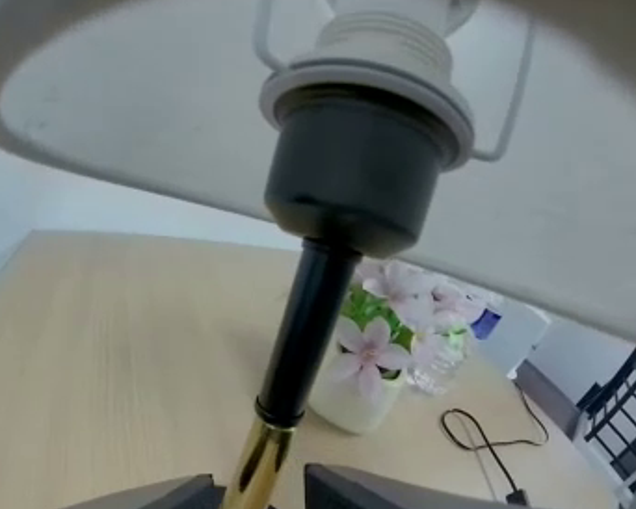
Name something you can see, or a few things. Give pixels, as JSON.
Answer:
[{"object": "brass stem", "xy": [255, 487]}]

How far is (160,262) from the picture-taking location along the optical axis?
49.2 centimetres

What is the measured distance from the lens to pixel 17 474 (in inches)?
3.42

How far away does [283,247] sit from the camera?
849mm

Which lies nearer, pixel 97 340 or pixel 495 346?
pixel 97 340

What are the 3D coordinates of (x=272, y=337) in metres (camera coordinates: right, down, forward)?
(-0.066, 0.121, 0.400)

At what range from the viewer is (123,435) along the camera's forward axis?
0.167m

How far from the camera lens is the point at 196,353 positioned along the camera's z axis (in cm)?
30.3

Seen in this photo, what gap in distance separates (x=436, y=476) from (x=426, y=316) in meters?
0.204

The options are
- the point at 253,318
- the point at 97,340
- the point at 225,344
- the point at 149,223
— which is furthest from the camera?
the point at 149,223

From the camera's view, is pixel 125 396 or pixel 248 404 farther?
pixel 248 404

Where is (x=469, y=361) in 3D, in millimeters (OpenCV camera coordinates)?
(363, 227, 608)

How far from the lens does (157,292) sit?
39.5 cm

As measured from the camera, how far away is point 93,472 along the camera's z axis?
0.124m

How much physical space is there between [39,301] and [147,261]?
22.9 cm

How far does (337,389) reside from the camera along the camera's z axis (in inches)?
10.68

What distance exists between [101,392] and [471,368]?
687 mm

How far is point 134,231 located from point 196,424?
0.544m
